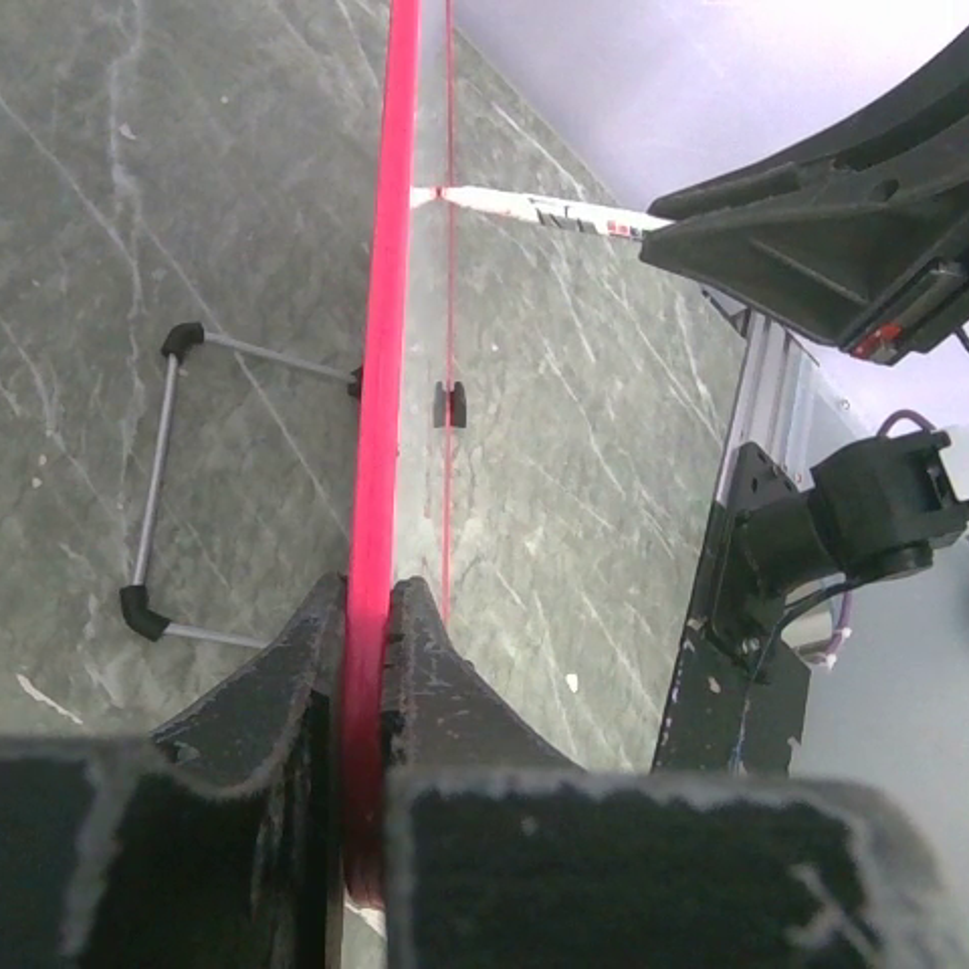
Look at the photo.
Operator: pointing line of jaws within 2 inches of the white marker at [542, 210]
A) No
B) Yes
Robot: A) No
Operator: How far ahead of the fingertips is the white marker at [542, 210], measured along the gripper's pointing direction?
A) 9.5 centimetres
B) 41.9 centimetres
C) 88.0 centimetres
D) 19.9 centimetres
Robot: D) 19.9 centimetres
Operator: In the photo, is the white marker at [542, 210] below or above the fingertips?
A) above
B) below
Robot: A) above
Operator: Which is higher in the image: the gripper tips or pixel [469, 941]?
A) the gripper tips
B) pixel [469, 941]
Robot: A) the gripper tips
